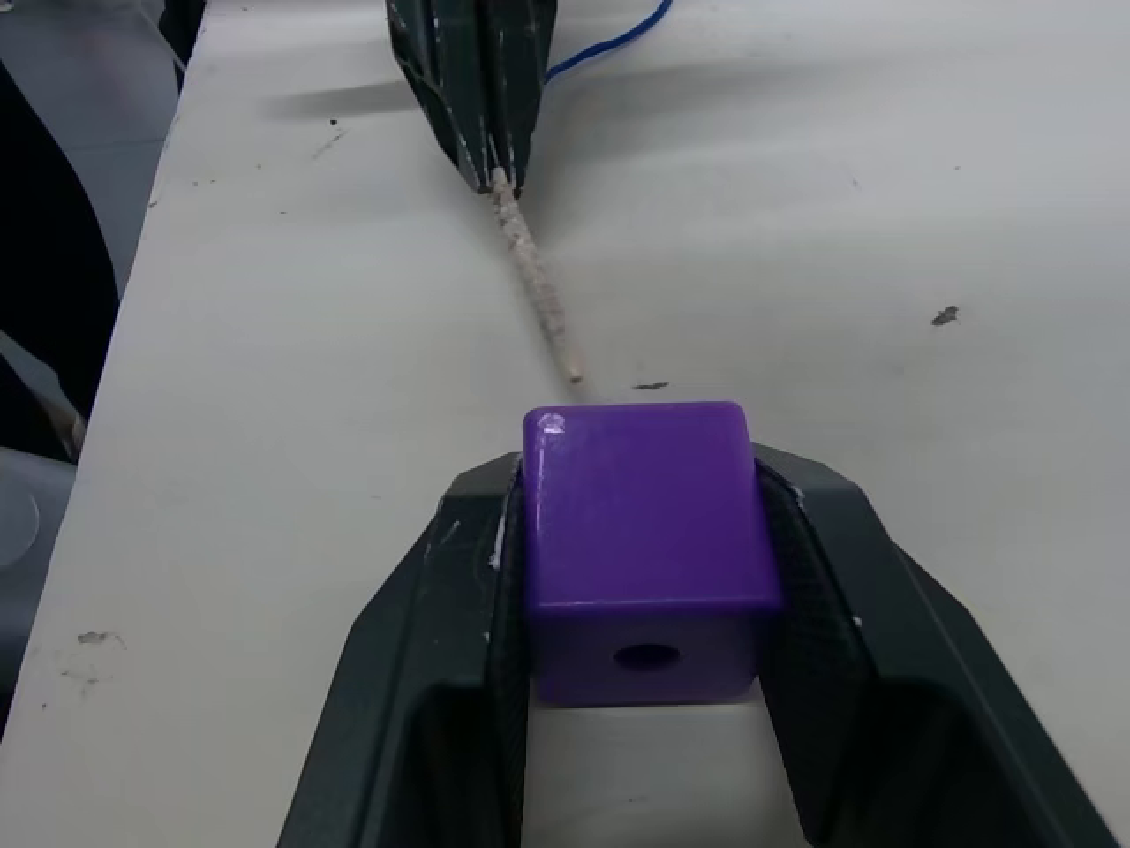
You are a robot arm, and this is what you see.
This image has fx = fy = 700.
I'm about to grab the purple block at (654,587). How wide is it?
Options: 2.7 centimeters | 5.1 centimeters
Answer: 2.7 centimeters
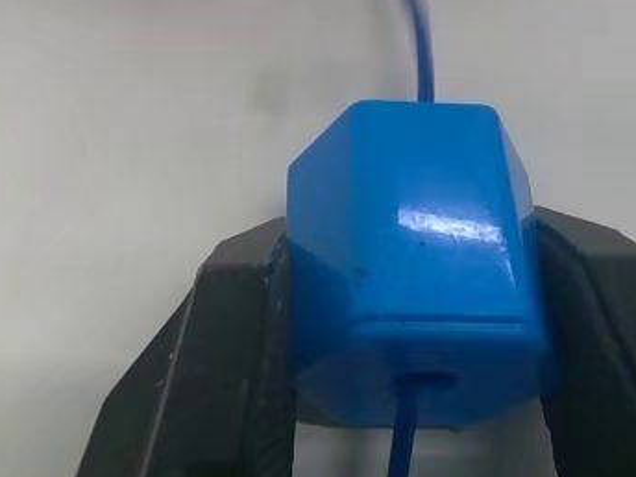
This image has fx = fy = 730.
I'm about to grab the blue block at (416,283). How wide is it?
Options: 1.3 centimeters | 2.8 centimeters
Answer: 2.8 centimeters
